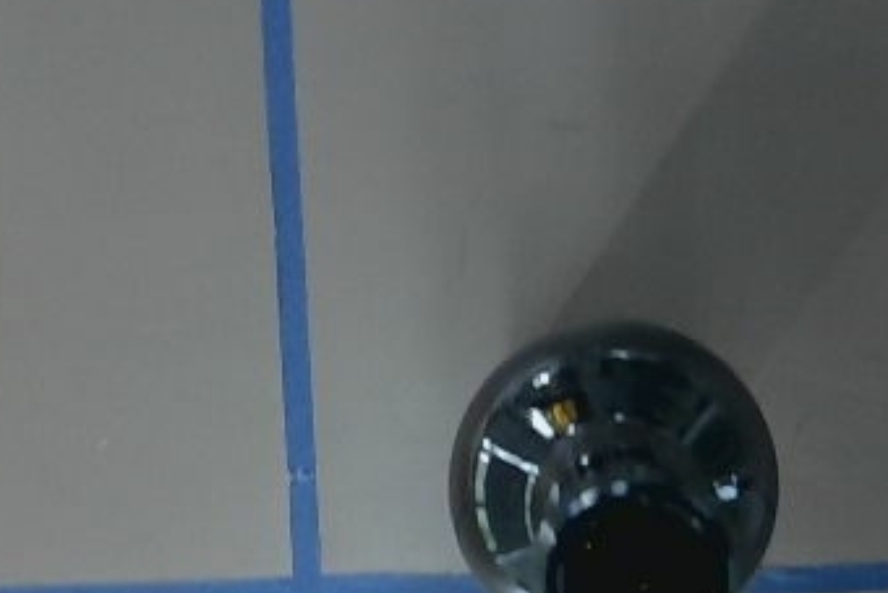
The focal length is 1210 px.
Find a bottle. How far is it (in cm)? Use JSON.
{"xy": [612, 489], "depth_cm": 21.4}
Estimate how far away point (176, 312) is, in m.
0.414
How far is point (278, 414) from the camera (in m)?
0.416
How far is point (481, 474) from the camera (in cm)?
27.1
